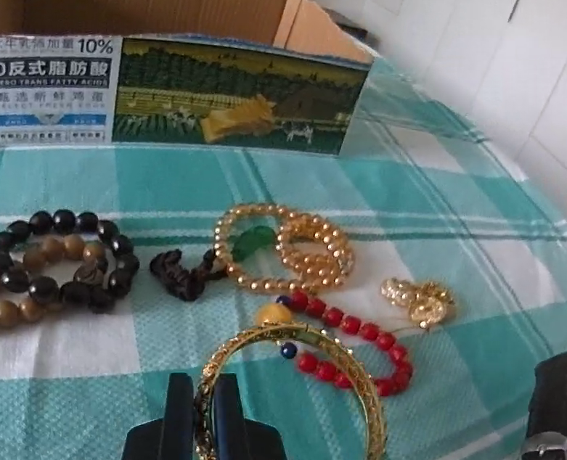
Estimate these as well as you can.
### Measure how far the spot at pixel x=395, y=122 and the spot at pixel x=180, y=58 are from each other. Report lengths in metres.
The 3D distance between the spot at pixel x=395, y=122 and the spot at pixel x=180, y=58 comes to 0.29 metres.

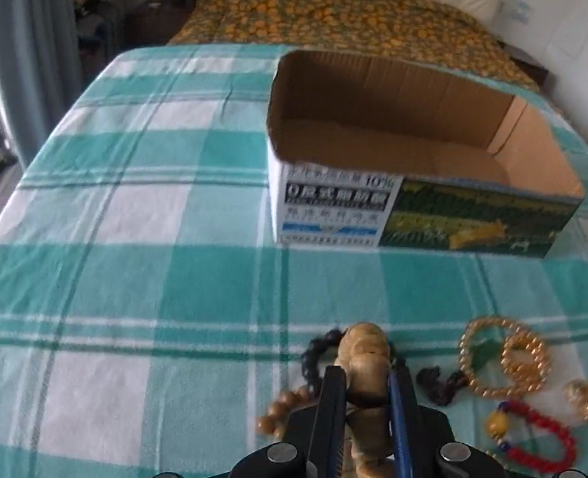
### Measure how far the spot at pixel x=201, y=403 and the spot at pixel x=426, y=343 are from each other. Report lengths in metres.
The 3D distance between the spot at pixel x=201, y=403 and the spot at pixel x=426, y=343 comes to 0.16 metres.

